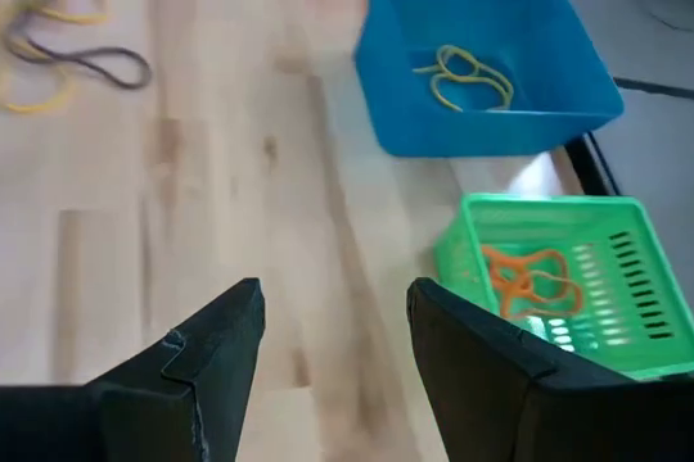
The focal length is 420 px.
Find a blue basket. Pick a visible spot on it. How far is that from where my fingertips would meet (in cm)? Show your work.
Where the fingertips would meet: at (343, 297), depth ≈ 10.9 cm
Blue basket: at (523, 36), depth ≈ 37.7 cm
Ahead = object depth - fingertip depth = 37.7 - 10.9 = 26.8 cm
Right of the fingertips ≈ 19.1 cm
Down from the fingertips ≈ -19.1 cm
Distance = sqrt(ahead^2 + right^2 + down^2) = sqrt(26.8^2 + 19.1^2 + (-19.1)^2) = 38.1 cm
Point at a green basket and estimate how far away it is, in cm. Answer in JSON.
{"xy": [634, 333], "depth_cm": 28.3}
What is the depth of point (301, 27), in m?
0.340
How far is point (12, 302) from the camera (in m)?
0.208
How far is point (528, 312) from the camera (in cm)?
28.9
